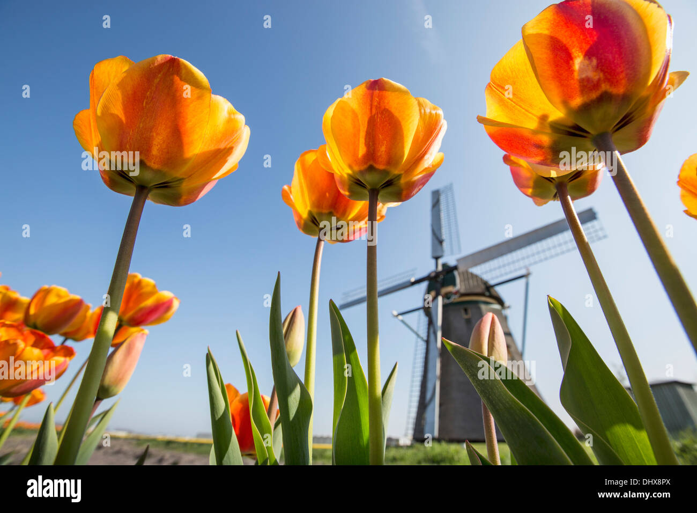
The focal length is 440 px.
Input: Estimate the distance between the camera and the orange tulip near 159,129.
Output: 19.7 cm
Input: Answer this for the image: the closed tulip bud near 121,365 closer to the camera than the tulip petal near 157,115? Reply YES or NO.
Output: NO
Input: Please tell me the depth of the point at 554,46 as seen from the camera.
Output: 18.4 cm
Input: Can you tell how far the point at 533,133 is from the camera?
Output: 20.2 cm
